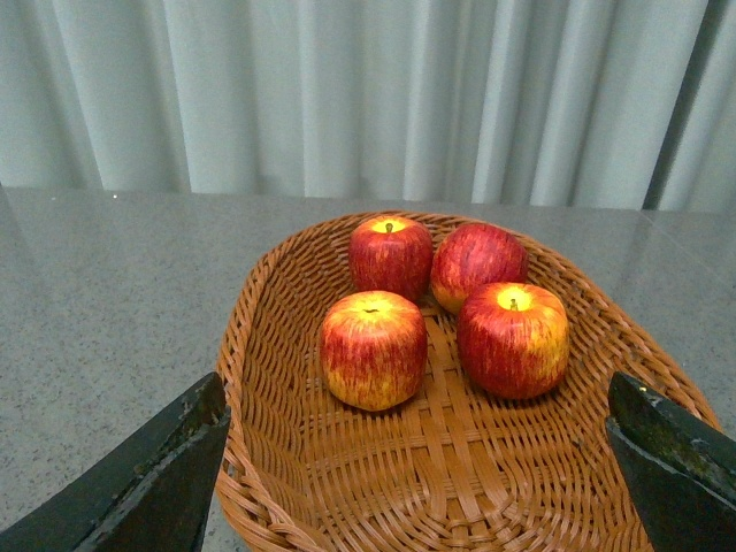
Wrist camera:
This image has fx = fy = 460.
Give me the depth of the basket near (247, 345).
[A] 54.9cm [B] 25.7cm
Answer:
[B] 25.7cm
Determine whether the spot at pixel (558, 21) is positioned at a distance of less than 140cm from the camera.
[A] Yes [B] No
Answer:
[A] Yes
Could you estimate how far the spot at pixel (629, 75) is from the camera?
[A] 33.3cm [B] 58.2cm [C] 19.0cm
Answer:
[B] 58.2cm
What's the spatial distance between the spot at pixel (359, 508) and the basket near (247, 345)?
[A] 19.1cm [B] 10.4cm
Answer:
[B] 10.4cm
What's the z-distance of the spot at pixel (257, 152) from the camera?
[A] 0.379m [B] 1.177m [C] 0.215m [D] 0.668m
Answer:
[D] 0.668m
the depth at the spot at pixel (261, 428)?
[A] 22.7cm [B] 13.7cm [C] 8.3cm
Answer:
[A] 22.7cm
